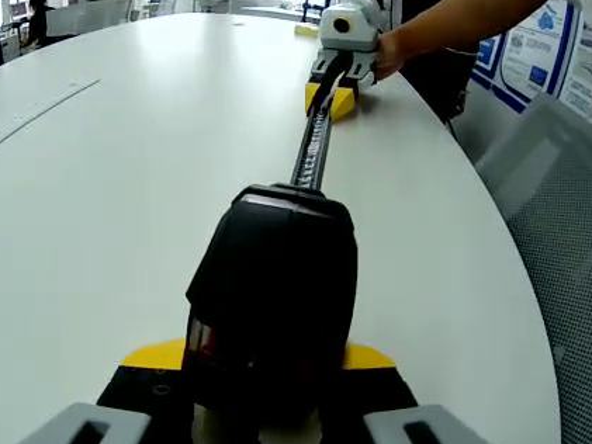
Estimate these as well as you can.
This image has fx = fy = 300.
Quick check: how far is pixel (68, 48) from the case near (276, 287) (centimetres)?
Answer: 96.3
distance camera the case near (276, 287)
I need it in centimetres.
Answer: 7.2
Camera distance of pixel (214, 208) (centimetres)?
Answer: 19.6
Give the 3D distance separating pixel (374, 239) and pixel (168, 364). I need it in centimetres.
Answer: 15.9
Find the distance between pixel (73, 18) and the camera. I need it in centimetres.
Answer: 106.9
